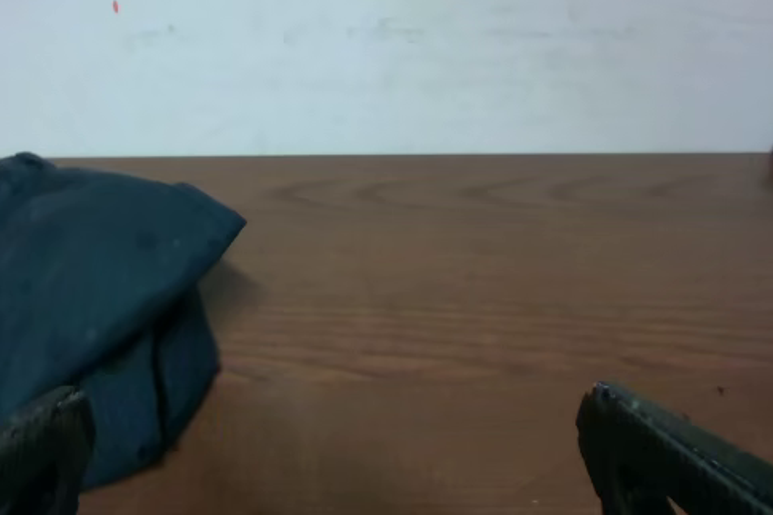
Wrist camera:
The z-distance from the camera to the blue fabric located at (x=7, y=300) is 10.2 inches.
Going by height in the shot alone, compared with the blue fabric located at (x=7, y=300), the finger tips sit lower.
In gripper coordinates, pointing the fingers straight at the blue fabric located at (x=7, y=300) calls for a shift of 6.6 inches left and 2.9 inches down.
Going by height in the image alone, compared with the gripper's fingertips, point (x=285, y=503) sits lower.
